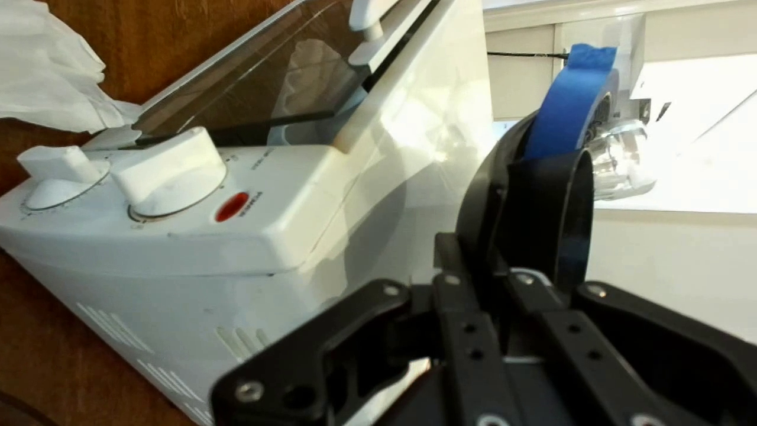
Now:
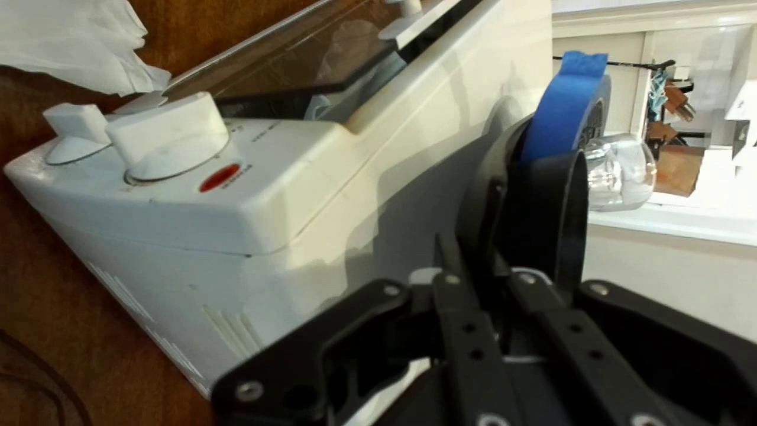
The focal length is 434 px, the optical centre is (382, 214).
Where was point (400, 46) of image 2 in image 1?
[372, 70]
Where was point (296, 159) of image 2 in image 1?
[303, 183]
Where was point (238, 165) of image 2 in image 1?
[246, 193]
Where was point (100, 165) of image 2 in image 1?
[95, 206]
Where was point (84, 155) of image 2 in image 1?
[72, 197]
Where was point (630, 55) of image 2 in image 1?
[543, 46]
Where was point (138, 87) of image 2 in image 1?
[108, 123]
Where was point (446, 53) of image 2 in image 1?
[407, 71]
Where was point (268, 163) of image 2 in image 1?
[277, 189]
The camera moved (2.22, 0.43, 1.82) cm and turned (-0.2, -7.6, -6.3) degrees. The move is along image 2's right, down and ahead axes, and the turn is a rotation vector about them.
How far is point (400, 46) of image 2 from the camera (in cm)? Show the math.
Match in image 1: (372, 70)
Lens distortion: small
Without the rotation = (372, 70) rotated by (0.2, 7.6, 6.3) degrees = (446, 70)
Disparity in x = 446 - 400 = 46 px
Pixels from centre = 446 - 382 = 64 px
Depth = (focal length * move right - pixels from centre * move ahead) / disparity = (434 * 2.22 - 64 * 1.82) / 46 = (963.48 - 116.48) / 46 = 847 / 46 = 18.4 cm
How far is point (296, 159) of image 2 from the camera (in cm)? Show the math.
Match in image 1: (303, 183)
Lens distortion: small
Without the rotation = (303, 183) rotated by (0.2, 7.6, 6.3) degrees = (365, 177)
Disparity in x = 365 - 296 = 69 px
Pixels from centre = 365 - 382 = -17 px
Depth = (focal length * move right - pixels from centre * move ahead) / disparity = (434 * 2.22 - (-17) * 1.82) / 69 = (963.48 - (-30.94)) / 69 = 994.42 / 69 = 14.4 cm
